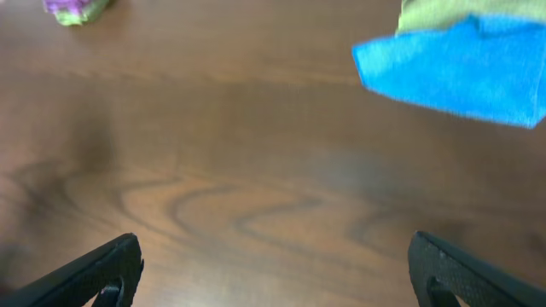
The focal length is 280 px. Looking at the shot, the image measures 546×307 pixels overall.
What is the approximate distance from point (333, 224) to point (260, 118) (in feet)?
0.602

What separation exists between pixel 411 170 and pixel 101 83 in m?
0.547

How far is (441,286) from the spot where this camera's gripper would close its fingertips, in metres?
0.053

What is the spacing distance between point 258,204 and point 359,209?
0.397 feet

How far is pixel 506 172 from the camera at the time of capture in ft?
1.008

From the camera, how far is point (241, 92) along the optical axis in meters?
0.440

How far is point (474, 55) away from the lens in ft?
1.147

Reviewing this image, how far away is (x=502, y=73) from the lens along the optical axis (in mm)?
327

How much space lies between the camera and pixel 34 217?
1.337ft

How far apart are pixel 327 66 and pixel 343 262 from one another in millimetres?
286

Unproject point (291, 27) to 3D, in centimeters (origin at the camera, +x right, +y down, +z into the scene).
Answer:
(3.7, -22.1, 48.9)

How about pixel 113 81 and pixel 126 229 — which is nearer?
pixel 126 229

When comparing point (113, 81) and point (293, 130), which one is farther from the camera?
point (113, 81)

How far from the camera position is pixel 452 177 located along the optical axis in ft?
1.036

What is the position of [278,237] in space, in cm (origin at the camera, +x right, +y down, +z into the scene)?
(0.9, 10.0, 32.4)

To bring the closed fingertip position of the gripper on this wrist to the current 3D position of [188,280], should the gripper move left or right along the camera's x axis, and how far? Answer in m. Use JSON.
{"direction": "left", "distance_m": 0.096}

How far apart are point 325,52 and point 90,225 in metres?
0.434

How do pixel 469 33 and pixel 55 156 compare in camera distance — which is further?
pixel 55 156

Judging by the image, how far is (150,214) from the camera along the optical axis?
37.1cm

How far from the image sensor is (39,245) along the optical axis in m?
0.384

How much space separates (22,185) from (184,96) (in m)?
0.296

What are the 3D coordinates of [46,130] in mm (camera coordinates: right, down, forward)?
(-400, -38, 490)

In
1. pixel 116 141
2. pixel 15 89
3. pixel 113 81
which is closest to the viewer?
pixel 116 141

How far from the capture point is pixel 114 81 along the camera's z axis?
0.517 m

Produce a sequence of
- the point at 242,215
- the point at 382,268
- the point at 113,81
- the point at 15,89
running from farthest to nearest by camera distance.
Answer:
the point at 15,89 > the point at 113,81 > the point at 242,215 > the point at 382,268

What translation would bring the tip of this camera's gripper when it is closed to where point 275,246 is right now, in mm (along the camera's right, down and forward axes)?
(6, 74, 226)

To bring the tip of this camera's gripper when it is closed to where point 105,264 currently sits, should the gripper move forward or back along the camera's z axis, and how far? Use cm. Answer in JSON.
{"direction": "back", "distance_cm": 2.0}
